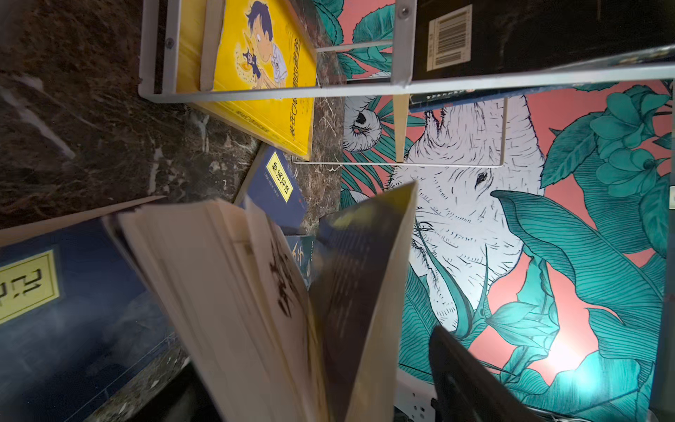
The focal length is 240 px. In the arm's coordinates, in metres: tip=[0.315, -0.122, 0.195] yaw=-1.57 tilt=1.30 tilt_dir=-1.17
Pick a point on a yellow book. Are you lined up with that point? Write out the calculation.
Yellow book: at (242, 44)
Spot straight below the gripper: (55, 288)
Error right in the picture ≈ 0.121 m
Error up in the picture ≈ 0.184 m
Picture right, in the arm's axes = (cos(yaw), sin(yaw)) = (cos(-1.57), sin(-1.57)) = (0.001, -1.000)
Picture up, in the arm's axes = (-sin(yaw), cos(yaw)) = (1.000, 0.001)
Move = error right * picture right + error up * picture up = 0.121 * (0.001, -1.000) + 0.184 * (1.000, 0.001) = (0.184, -0.121) m
New position = tip + move = (0.315, -0.122) + (0.184, -0.121) = (0.499, -0.243) m
Length of the move = sqrt(0.184^2 + (-0.121)^2) = 0.220 m
Lined up (within 0.02 m)? 0.220 >= 0.02, so no
